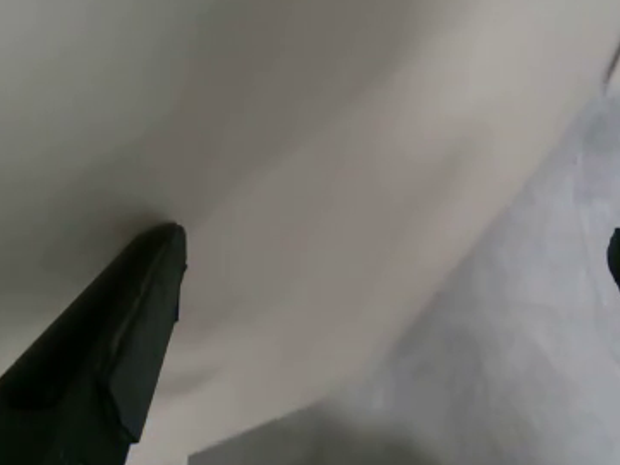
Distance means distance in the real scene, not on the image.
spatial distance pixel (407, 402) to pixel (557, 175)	34 cm
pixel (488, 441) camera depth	64 cm
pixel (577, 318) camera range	63 cm
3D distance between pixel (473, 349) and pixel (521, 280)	10 cm
